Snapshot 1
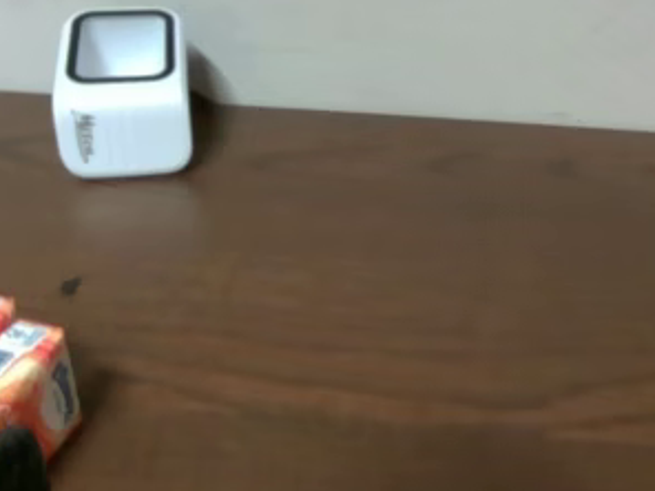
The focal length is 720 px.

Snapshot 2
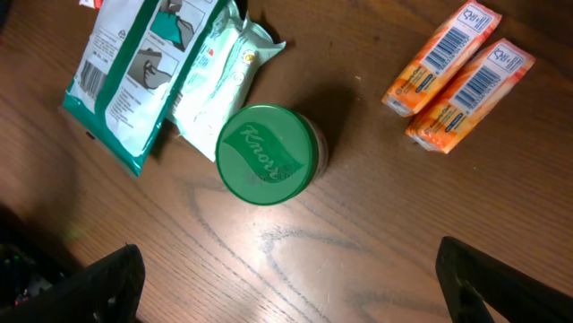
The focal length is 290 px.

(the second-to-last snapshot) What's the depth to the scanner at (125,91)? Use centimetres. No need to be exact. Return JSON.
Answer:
{"value_cm": 49}
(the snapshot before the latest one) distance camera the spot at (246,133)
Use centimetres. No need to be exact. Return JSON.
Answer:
{"value_cm": 58}
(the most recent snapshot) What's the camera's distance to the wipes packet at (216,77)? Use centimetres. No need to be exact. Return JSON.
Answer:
{"value_cm": 25}
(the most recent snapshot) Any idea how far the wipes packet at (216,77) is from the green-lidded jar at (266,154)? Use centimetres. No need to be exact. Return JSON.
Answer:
{"value_cm": 11}
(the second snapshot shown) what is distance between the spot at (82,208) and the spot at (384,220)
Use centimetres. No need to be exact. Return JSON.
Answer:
{"value_cm": 33}
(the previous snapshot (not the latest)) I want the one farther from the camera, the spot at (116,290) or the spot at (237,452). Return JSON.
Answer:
{"value": "spot at (116,290)"}
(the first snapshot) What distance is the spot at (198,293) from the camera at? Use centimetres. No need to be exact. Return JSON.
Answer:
{"value_cm": 40}
